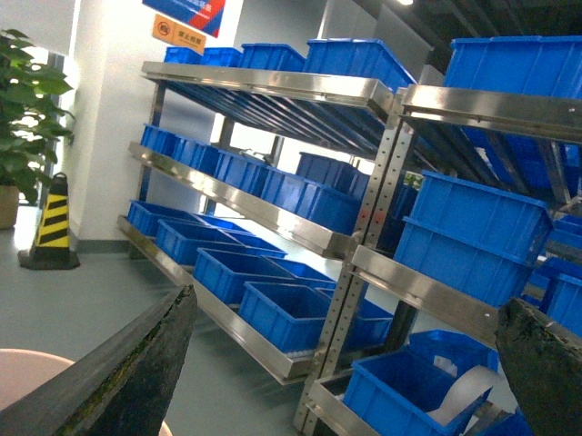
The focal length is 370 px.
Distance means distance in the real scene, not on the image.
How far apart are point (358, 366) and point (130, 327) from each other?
1272mm

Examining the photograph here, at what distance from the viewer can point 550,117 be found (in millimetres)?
938

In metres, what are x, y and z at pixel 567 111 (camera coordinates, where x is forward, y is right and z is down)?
(0.914, 0.680, -0.296)

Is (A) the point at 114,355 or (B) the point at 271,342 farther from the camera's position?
(B) the point at 271,342

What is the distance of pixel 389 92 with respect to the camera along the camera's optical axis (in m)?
1.29

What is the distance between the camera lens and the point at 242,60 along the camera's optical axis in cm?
198.7

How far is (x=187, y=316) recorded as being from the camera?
4.07 inches

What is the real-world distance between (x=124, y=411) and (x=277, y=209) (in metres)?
1.47

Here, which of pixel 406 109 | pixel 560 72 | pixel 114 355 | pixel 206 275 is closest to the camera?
pixel 114 355

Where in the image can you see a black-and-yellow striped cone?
(53, 227)

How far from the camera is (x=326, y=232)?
136.7 cm

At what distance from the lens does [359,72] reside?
4.564 ft

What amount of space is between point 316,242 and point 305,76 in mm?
682

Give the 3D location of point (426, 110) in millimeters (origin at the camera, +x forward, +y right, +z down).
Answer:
(1175, 416, -382)

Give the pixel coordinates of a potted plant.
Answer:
[23,108]

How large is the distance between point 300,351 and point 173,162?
1.36m

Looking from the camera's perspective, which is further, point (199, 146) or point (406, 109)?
point (199, 146)

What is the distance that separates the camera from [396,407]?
1243 mm

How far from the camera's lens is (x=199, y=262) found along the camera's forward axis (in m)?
2.04
